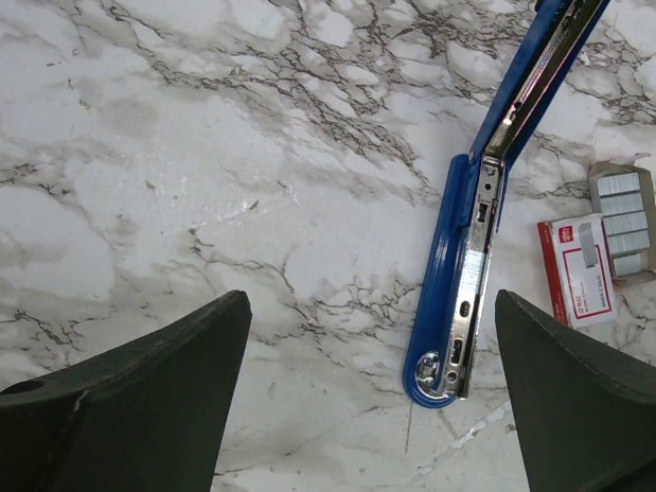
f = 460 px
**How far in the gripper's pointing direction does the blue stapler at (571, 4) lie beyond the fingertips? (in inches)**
approximately 5.3in

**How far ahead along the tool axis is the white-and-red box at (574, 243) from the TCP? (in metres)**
approximately 0.101m

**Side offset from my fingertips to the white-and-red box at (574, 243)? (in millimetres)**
122mm right

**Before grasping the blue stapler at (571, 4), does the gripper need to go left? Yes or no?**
no

